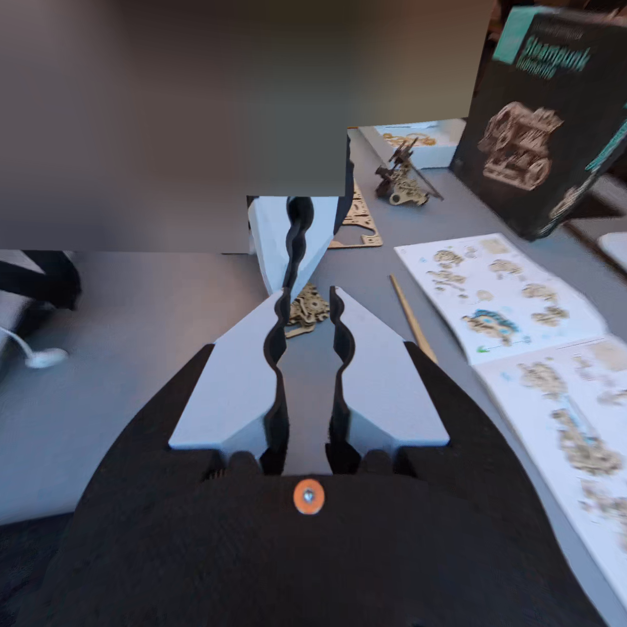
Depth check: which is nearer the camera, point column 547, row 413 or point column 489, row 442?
Point column 489, row 442

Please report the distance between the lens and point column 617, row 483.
6.5 inches

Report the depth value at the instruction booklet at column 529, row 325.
9.1 inches

